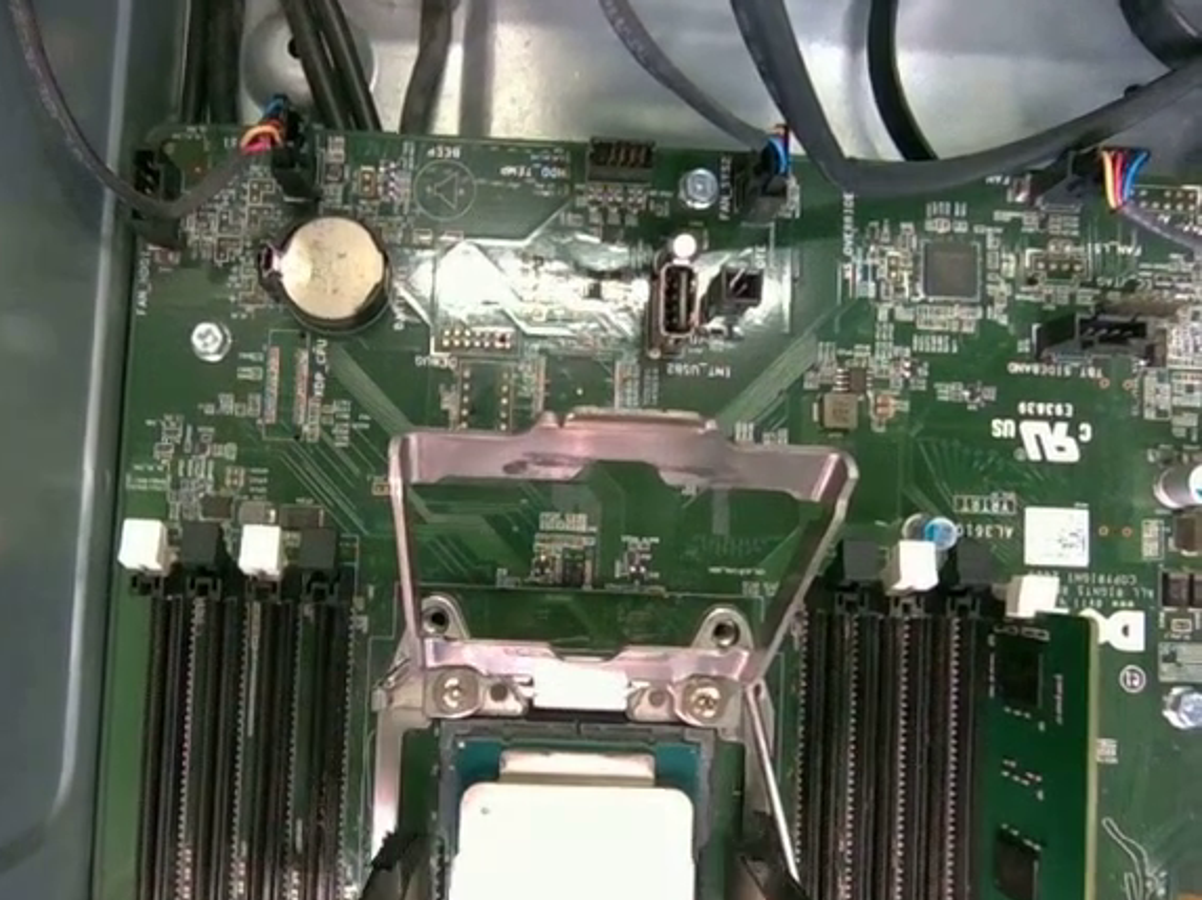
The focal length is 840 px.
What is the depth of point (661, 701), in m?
0.16
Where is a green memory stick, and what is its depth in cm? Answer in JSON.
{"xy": [1035, 798], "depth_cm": 14.1}
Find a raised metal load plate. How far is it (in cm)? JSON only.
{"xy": [615, 450], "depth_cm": 16.3}
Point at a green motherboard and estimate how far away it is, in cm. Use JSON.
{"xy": [491, 357], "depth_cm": 16.3}
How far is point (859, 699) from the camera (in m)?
0.16
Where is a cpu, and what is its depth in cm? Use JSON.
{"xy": [573, 869], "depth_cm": 14.8}
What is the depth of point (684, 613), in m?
0.16
